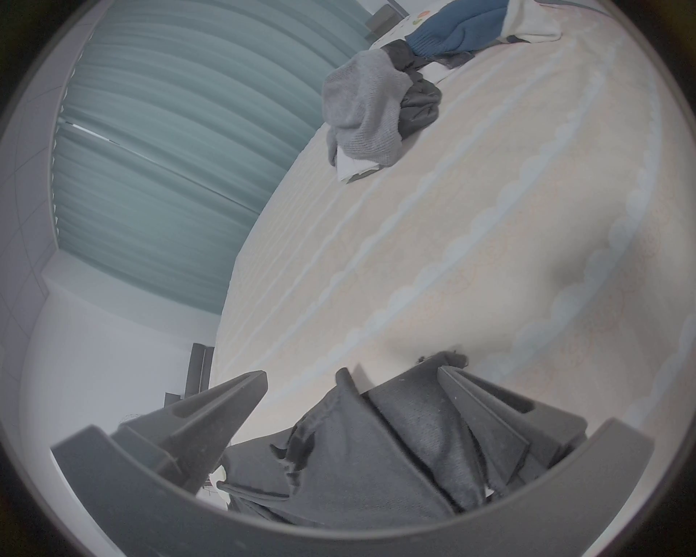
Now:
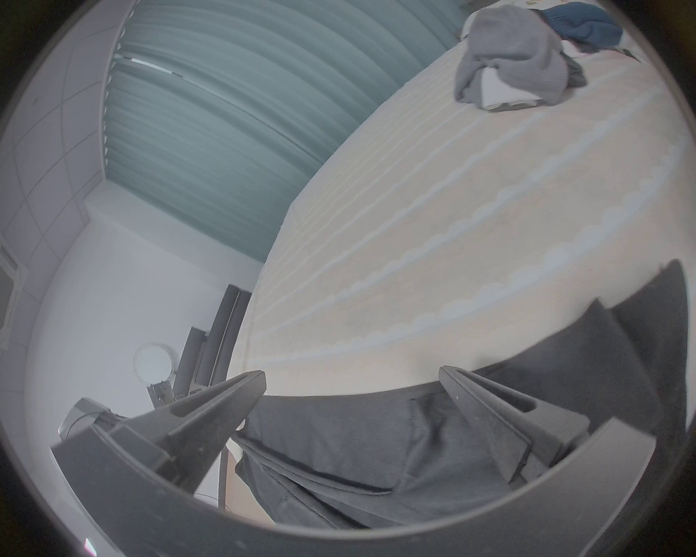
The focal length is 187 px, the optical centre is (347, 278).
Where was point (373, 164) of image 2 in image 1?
[281, 233]
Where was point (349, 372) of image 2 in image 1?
[269, 417]
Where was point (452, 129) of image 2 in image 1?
[324, 203]
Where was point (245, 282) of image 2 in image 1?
[207, 339]
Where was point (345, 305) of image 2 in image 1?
[263, 367]
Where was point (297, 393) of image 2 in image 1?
[248, 438]
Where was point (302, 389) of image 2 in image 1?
[251, 433]
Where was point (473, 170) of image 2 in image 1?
[324, 253]
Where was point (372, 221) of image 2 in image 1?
[275, 295]
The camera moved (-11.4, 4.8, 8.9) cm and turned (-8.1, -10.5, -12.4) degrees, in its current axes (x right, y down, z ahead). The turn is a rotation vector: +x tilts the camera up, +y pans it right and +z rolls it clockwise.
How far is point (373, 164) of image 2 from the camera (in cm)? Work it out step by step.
In image 1: (281, 233)
Lens distortion: too large to triangulate
Depth ≈ 40.2 cm
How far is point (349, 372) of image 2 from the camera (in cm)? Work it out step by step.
In image 1: (269, 417)
Lens distortion: too large to triangulate
Depth ≈ 19.2 cm
